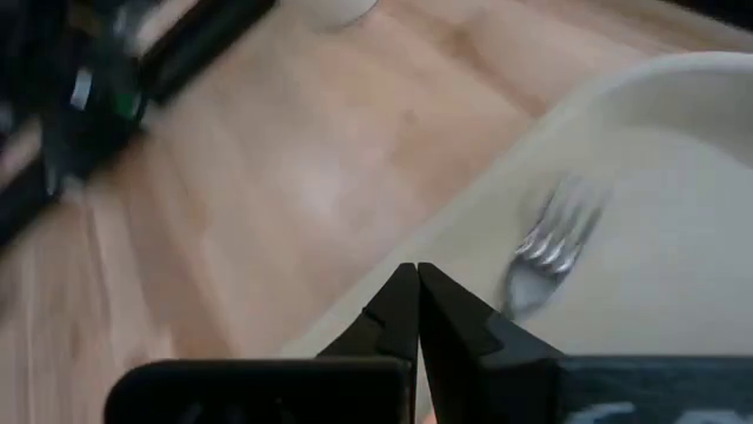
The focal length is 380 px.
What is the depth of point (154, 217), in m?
0.31
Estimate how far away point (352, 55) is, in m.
0.29
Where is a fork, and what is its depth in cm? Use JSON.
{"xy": [551, 242], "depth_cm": 18.0}
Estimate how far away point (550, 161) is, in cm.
18.6
